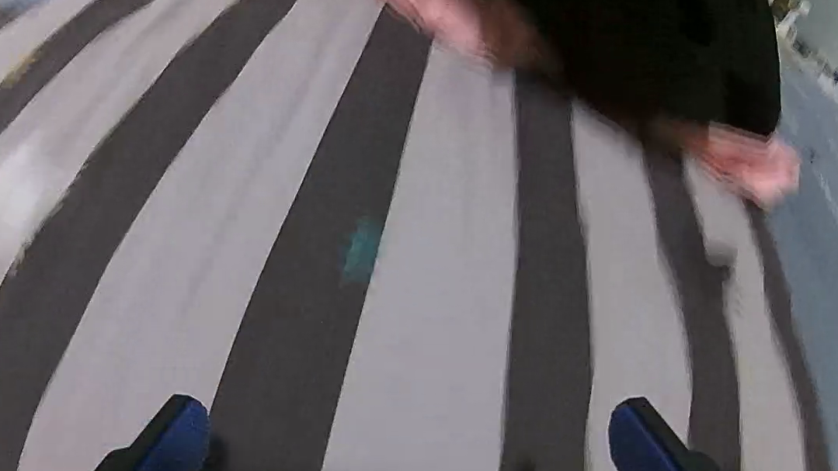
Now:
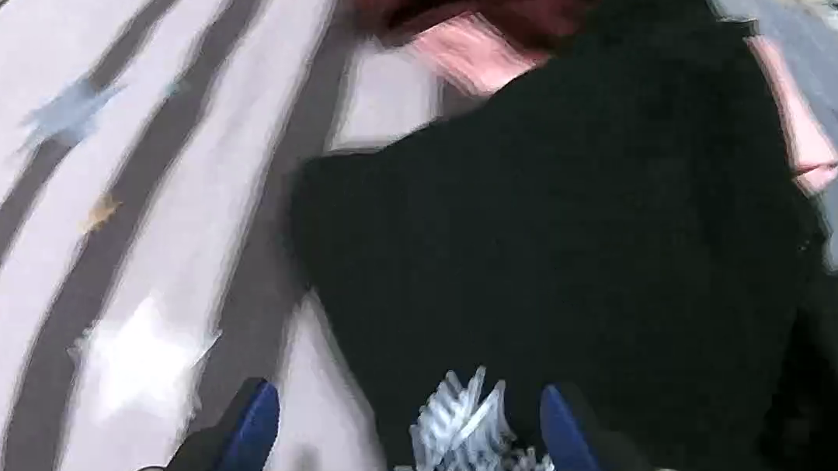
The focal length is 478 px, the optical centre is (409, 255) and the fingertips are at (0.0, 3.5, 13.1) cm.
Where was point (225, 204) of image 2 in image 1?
[137, 71]
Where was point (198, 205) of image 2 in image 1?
[109, 71]
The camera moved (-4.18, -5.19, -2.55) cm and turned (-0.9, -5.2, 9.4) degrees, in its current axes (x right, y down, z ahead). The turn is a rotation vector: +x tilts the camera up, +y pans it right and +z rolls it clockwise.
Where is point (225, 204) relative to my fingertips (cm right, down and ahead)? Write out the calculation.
Same point in image 1: (137, 71)
Lens distortion: too large to triangulate
Depth by eye ≈ 25.7 cm
Right of the camera ≈ -10.5 cm
Down from the camera ≈ -2.9 cm
From the fingertips = (right, down, depth) - fingertips = (-10.5, -2.9, 25.7) - (0.0, 3.5, 13.1) = (-10.5, -6.4, 12.6) cm
Is that point where the fingertips would close? no
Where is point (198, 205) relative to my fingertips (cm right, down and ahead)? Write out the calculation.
Same point in image 1: (109, 71)
Lens distortion: too large to triangulate
Depth by eye ≈ 25.4 cm
Right of the camera ≈ -12.1 cm
Down from the camera ≈ -2.9 cm
From the fingertips = (right, down, depth) - fingertips = (-12.1, -2.9, 25.4) - (0.0, 3.5, 13.1) = (-12.1, -6.4, 12.3) cm
Is that point where the fingertips would close? no
